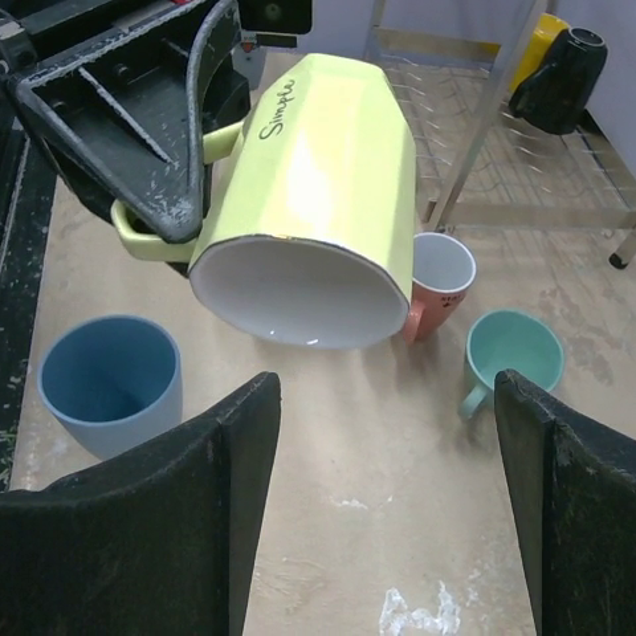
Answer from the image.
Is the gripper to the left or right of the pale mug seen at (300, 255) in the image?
right
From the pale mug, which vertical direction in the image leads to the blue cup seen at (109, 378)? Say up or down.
down
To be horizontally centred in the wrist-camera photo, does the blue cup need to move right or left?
right
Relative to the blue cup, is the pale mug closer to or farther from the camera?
closer
